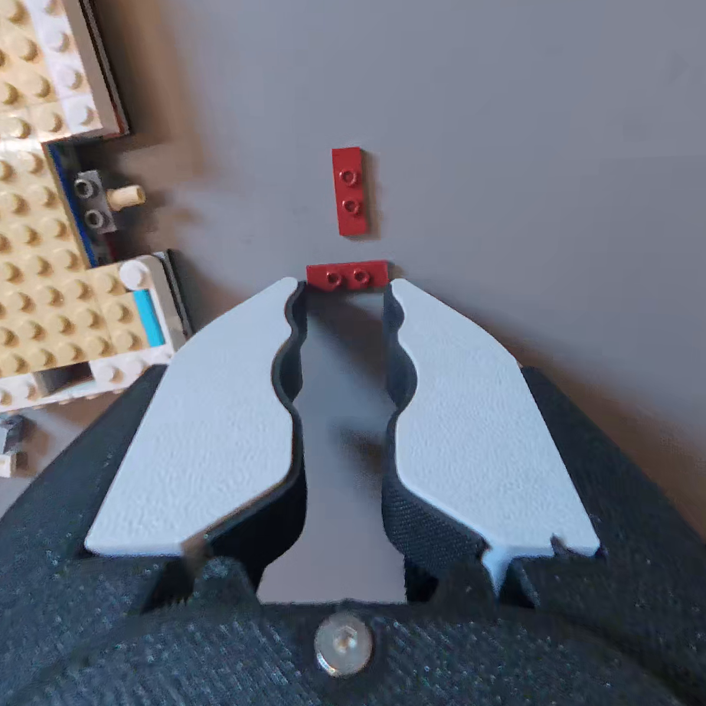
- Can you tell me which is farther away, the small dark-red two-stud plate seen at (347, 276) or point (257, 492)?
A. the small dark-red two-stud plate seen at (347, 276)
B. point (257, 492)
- A
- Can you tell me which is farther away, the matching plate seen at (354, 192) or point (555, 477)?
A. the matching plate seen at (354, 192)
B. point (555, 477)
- A
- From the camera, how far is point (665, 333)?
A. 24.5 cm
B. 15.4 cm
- B
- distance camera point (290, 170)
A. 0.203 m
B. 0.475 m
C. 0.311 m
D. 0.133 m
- D
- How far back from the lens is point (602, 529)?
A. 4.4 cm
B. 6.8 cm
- B
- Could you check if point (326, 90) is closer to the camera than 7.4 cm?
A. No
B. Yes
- A
